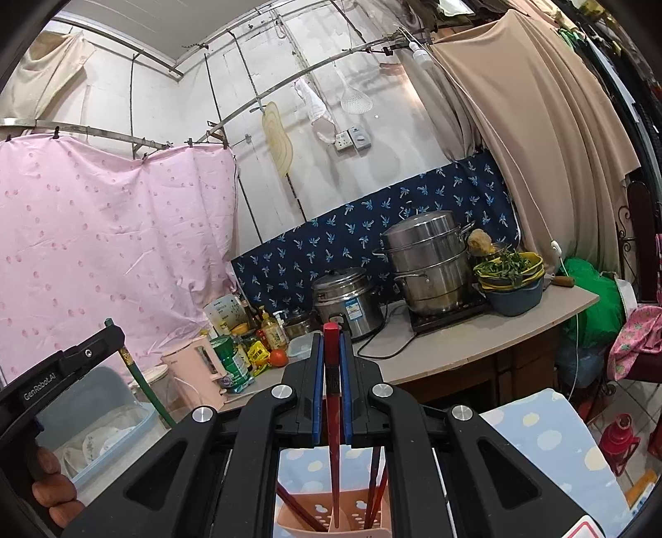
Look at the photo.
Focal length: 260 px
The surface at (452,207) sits 1.047 metres from the camera.
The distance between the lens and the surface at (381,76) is 1.070 metres.
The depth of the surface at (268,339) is 1.134 metres.
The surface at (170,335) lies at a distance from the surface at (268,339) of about 0.453 metres.
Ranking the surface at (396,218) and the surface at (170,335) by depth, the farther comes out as the surface at (396,218).
